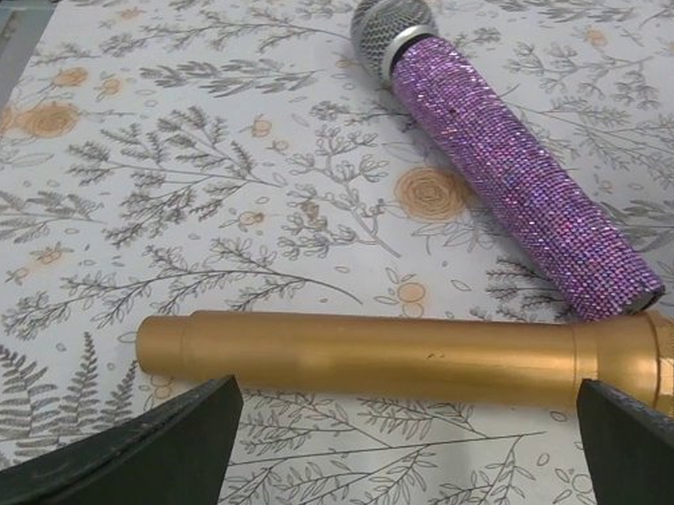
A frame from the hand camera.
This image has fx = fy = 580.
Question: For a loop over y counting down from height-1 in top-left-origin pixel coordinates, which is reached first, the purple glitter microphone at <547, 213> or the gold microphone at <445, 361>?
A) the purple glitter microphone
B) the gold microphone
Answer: B

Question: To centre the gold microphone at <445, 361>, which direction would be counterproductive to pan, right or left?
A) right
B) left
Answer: B

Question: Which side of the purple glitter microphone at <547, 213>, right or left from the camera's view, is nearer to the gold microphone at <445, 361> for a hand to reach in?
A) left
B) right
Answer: A

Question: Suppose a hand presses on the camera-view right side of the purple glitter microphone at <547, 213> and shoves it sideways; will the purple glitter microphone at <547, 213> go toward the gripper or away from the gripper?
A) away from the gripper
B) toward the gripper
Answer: B

